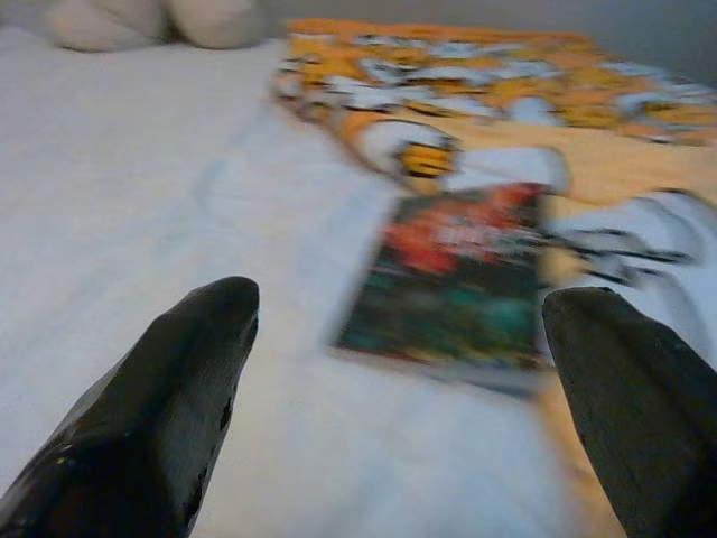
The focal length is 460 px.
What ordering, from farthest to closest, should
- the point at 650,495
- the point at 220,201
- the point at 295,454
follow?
the point at 220,201, the point at 295,454, the point at 650,495

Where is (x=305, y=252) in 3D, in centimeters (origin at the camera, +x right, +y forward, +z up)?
(-5.0, 39.3, 1.4)

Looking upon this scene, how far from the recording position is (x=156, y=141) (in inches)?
23.22

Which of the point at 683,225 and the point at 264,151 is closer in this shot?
the point at 683,225

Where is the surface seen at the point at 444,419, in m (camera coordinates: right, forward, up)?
(0.047, 0.267, -0.089)

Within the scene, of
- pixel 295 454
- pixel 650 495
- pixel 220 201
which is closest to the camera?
pixel 650 495

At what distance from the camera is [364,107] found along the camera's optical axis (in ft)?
1.858

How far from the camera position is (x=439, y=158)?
47.2 cm

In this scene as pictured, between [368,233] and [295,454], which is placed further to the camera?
[368,233]

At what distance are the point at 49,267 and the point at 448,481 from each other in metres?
0.349

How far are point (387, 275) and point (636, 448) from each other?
0.289 metres

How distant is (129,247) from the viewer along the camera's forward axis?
39.5 centimetres

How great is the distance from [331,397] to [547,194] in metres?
0.253

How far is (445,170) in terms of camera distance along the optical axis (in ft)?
1.480

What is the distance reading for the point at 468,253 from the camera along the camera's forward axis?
352mm

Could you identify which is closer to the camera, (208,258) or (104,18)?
(208,258)

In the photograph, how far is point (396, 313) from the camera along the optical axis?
0.322m

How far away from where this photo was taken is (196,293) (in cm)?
9.2

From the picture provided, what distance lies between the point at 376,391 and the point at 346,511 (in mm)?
69

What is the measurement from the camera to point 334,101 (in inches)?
23.53

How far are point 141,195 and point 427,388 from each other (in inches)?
14.31

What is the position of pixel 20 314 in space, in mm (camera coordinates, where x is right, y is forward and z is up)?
(-250, 327, -33)

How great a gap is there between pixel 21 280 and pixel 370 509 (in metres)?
0.321
